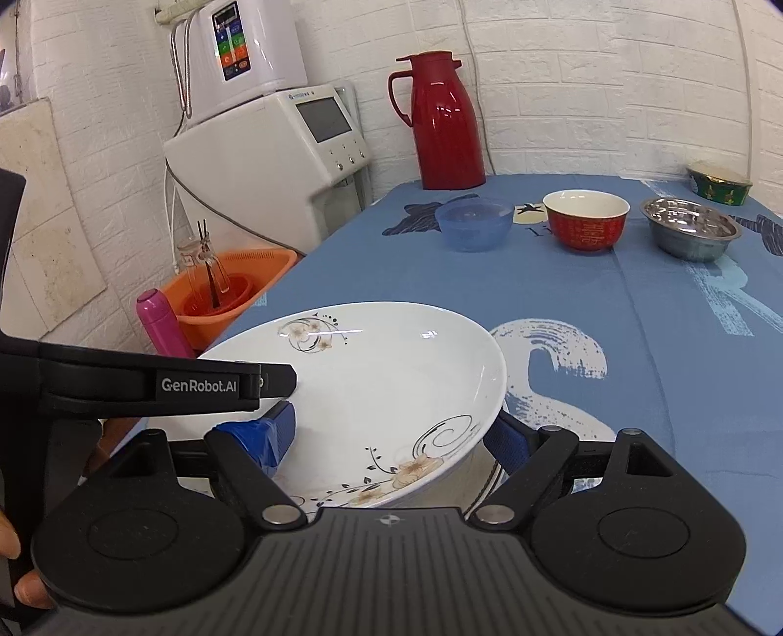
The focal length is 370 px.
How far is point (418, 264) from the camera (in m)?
0.430
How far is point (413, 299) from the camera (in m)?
0.365
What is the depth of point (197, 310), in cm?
74.6
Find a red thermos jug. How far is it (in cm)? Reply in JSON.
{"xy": [441, 120], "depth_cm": 63.8}
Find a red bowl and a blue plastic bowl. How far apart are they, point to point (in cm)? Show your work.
Red bowl: at (588, 219), depth ≈ 33.4 cm
Blue plastic bowl: at (477, 224), depth ≈ 40.3 cm
Difference across the image ≈ 10.8 cm
Depth difference = 40.3 - 33.4 = 6.9 cm
Straight-line distance = √(difference across the image² + depth difference²) = √(10.8² + 6.9²) = 12.8 cm
